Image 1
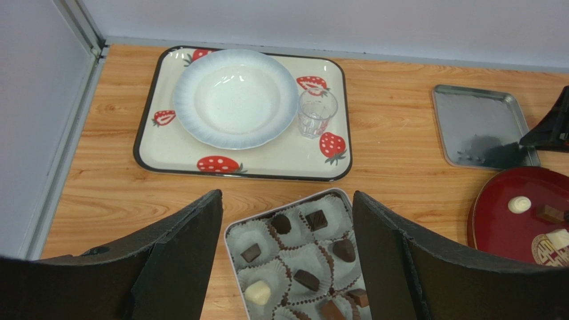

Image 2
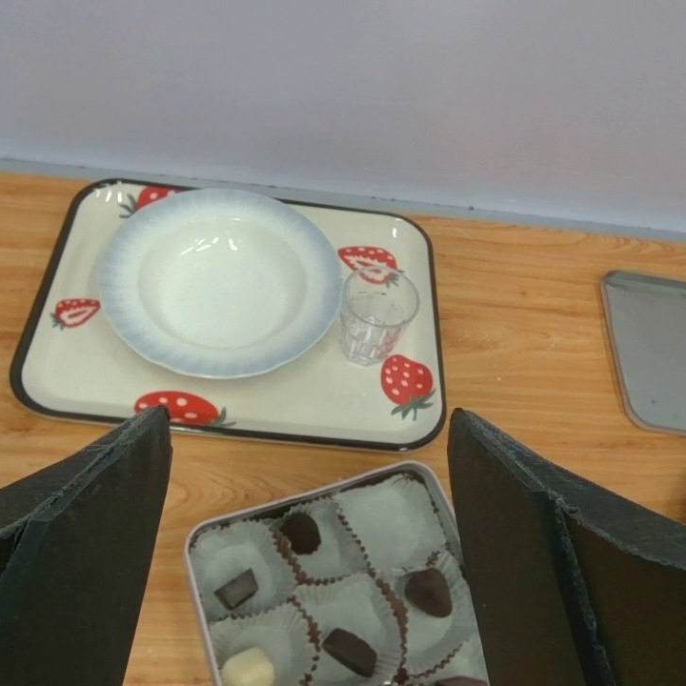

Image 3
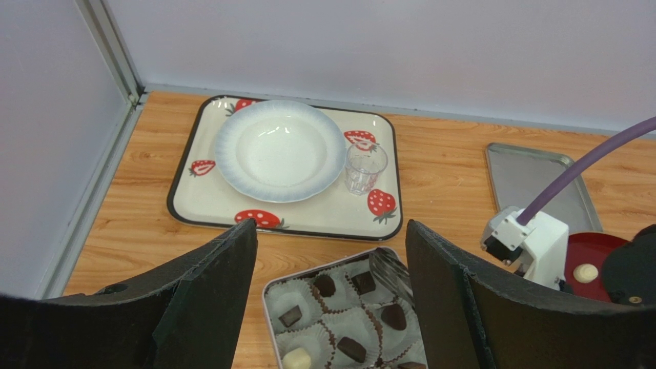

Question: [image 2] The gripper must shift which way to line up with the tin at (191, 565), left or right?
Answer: left

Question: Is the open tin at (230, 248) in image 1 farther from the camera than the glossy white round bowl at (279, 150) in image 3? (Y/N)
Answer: N

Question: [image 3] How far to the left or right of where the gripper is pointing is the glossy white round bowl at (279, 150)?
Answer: left 9.2 cm

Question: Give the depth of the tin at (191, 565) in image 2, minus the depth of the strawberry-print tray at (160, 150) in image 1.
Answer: -7.1 cm

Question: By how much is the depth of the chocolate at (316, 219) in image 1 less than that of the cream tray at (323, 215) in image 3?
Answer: 9.8 cm

